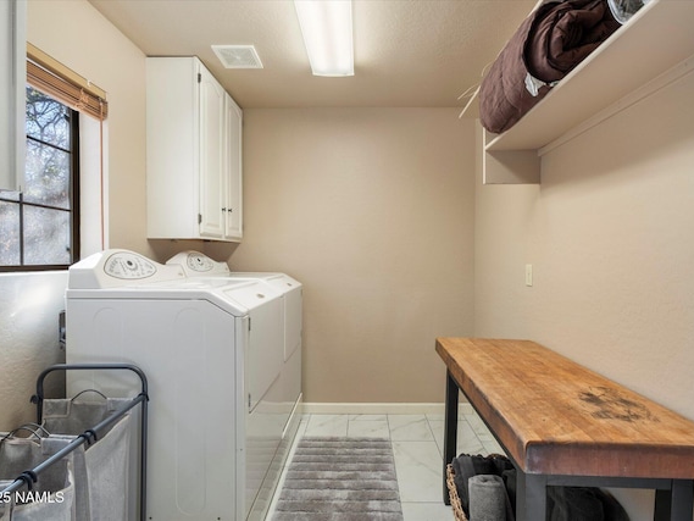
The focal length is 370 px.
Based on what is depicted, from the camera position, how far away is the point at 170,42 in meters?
2.10

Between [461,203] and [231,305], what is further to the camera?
[461,203]

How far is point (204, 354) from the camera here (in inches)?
59.7

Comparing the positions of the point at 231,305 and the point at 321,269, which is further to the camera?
the point at 321,269

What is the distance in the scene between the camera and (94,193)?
1909 mm

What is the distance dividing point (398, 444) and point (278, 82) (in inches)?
102

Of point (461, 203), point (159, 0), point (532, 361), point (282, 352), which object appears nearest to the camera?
point (532, 361)

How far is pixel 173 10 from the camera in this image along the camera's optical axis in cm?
183

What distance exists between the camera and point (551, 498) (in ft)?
4.07

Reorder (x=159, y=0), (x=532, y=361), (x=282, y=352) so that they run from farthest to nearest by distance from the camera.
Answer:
(x=282, y=352) > (x=159, y=0) > (x=532, y=361)

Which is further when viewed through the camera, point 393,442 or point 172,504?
point 393,442

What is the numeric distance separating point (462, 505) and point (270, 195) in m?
2.41

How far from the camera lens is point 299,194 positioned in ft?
9.92

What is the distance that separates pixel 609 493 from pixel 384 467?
1.28m

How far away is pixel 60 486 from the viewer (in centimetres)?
115

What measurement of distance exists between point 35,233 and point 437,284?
2491mm

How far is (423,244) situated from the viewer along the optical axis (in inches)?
118

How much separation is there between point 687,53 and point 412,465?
7.55 ft

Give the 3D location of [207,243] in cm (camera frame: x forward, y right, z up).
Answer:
(305, -112, 14)

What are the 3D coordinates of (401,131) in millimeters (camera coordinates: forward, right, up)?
(2978, 442, 1032)

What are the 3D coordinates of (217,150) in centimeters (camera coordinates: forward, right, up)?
(251, -86, 73)

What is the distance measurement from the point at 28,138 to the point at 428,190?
2.43m

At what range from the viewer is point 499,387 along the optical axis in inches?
46.8
